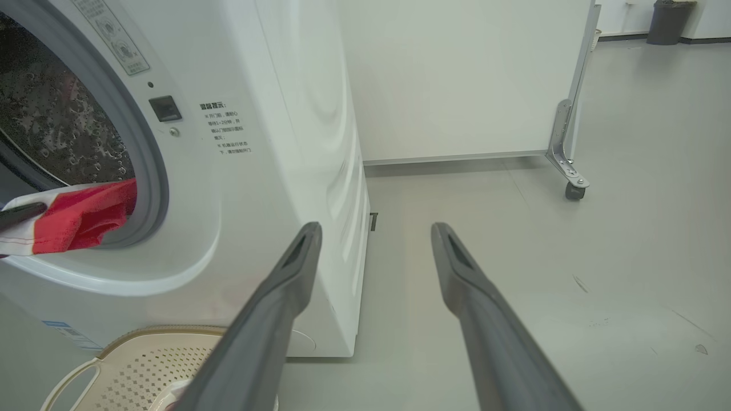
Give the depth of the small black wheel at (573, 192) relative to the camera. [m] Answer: 0.754 m
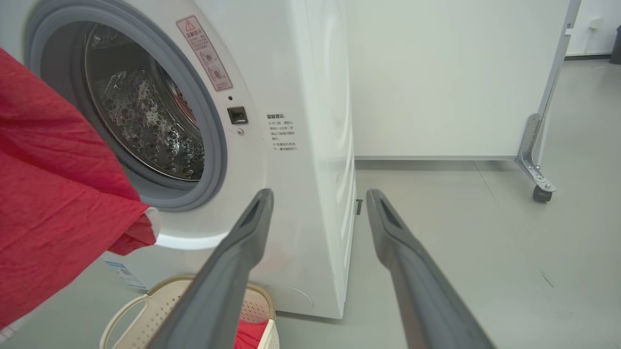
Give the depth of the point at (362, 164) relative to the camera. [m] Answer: 1.089 m
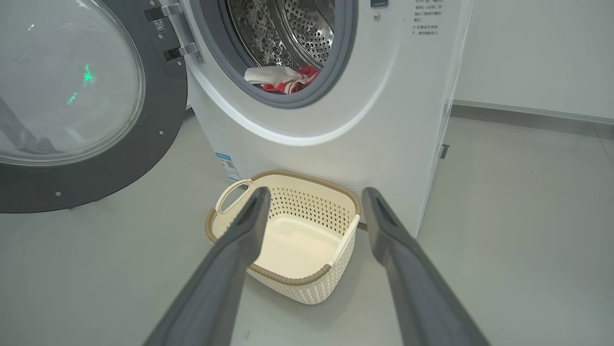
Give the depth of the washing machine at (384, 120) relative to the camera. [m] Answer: 0.371 m
